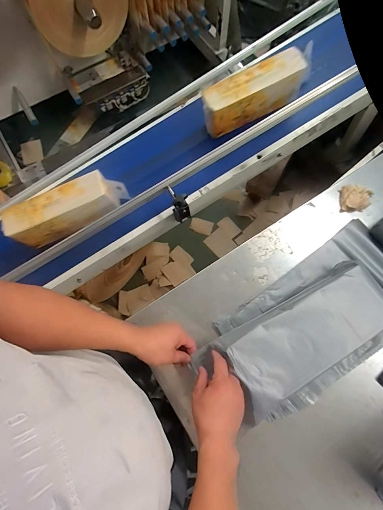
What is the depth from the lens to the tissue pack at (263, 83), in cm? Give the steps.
Opposite edges: (204, 116), (309, 67)
Real span parallel to the image plane: about 37.3 cm
Span in the image = sqrt((309 - 204)^2 + (116 - 67)^2) = 116 px
Focal length: about 270 px
Depth = focal length * real span / span in the image = 270 * 37.3 / 116 = 86.8 cm
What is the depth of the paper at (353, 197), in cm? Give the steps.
Opposite edges: (338, 198), (371, 198)
Real span parallel to the image plane: about 8.7 cm
Span in the image = 371 - 338 = 33 px
Depth = focal length * real span / span in the image = 270 * 8.7 / 33 = 71.2 cm
